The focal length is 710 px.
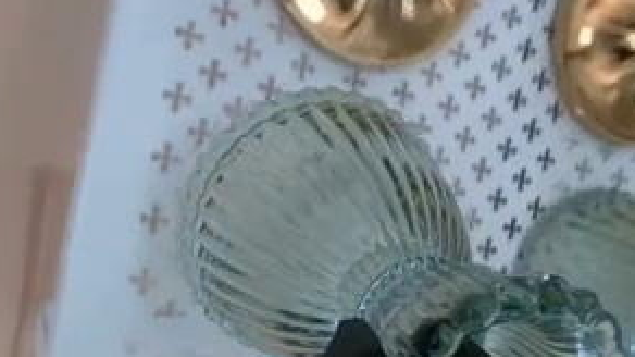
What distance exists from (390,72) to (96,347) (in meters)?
0.108

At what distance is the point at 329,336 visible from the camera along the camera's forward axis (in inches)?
4.83

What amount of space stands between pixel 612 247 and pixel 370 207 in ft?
0.382

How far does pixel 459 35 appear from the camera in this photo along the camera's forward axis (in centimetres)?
21.0

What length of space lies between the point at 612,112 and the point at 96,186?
15.8 cm

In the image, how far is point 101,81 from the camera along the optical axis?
0.173 m

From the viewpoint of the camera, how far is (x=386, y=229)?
12.9 centimetres

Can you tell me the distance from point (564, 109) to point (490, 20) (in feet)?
0.128

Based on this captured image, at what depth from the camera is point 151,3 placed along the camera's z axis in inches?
6.96

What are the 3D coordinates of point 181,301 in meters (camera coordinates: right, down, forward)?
(-0.035, 0.032, 0.183)

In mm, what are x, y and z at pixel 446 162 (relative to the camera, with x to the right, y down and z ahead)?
(39, -5, 210)

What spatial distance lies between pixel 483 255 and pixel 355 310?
107 millimetres

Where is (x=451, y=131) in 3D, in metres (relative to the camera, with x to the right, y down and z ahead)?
(0.040, -0.014, 0.211)

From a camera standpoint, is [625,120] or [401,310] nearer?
[401,310]

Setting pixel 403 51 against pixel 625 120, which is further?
pixel 625 120

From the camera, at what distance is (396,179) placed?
13.2 cm

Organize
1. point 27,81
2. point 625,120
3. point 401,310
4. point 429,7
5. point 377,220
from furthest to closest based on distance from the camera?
point 27,81 → point 625,120 → point 429,7 → point 377,220 → point 401,310

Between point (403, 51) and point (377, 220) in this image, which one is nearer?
point (377, 220)

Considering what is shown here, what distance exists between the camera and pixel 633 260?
207 mm

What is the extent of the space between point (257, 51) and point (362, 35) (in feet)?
0.095

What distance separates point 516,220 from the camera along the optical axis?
8.71 inches

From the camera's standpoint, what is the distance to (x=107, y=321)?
0.176 m

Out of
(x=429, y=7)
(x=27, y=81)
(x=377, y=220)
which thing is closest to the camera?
(x=377, y=220)
